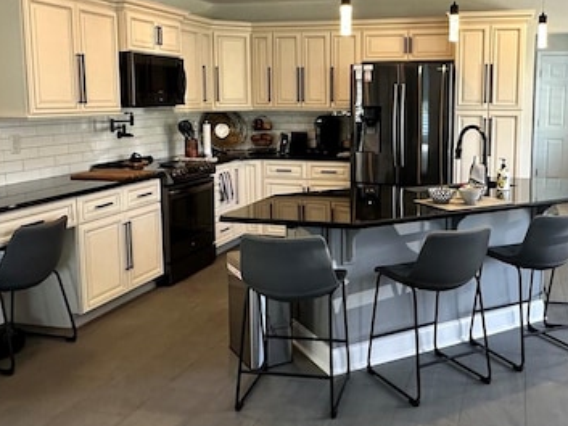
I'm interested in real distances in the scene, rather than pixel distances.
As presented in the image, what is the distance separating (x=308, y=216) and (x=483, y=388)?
1.27 metres

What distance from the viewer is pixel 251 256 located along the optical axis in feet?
9.00

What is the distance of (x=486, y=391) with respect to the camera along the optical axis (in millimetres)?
2980

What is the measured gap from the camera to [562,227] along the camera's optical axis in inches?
117

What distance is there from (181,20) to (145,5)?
25.6 inches

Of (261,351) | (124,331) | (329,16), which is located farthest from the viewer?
(329,16)

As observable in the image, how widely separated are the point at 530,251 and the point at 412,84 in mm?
2505

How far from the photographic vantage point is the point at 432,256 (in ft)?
8.91

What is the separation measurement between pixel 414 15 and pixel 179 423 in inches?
178

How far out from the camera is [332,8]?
605 centimetres

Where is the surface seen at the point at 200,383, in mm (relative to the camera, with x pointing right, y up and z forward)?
(-419, -881, 3266)

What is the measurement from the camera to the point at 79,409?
10.1 feet

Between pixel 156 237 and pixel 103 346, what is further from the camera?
pixel 156 237

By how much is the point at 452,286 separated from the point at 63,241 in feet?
7.71

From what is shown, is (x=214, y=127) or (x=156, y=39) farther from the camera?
(x=214, y=127)

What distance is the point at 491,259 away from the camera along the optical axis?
3.53m

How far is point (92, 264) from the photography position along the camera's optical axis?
13.3 feet

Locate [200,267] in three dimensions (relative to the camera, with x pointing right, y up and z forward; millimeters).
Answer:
(-684, -451, 5210)

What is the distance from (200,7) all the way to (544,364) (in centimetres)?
497

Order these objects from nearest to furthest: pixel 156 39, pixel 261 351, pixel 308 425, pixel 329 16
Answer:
pixel 308 425
pixel 261 351
pixel 156 39
pixel 329 16

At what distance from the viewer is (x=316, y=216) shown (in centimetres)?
294

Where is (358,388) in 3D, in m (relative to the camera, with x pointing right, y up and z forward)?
(0.39, -0.89, 3.09)

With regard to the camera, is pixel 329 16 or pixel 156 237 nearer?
pixel 156 237
